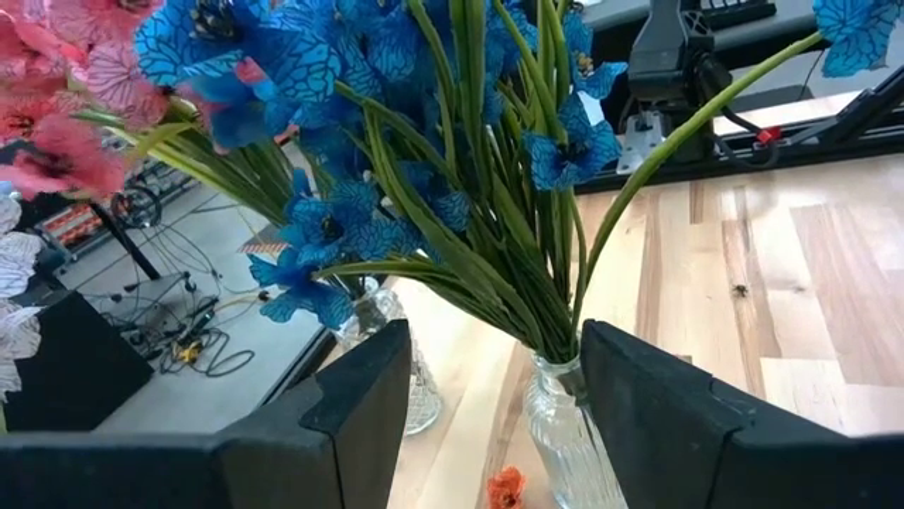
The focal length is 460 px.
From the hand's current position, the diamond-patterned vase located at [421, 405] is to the left.
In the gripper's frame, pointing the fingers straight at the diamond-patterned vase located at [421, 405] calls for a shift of 39mm left and 182mm down.
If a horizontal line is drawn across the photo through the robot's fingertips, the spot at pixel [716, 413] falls below it.
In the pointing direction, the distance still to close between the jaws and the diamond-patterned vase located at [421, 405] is 211mm.
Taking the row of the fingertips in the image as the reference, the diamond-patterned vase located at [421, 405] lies below it.
